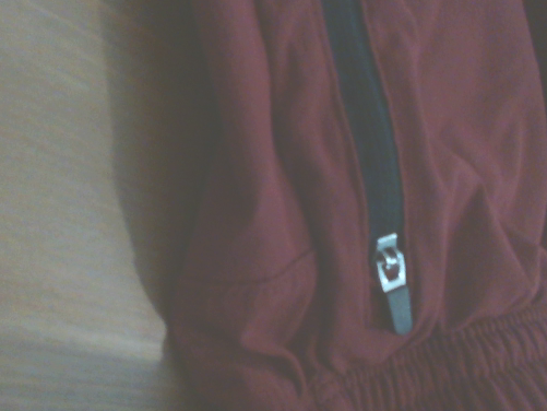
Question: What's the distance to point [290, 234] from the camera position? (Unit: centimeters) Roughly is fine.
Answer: 12

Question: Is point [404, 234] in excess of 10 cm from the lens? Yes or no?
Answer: yes

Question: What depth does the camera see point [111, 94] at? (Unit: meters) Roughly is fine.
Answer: 0.11

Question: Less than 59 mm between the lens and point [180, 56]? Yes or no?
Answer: no

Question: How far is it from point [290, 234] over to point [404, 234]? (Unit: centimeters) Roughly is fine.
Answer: 3

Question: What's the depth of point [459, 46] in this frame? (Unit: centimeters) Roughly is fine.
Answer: 17

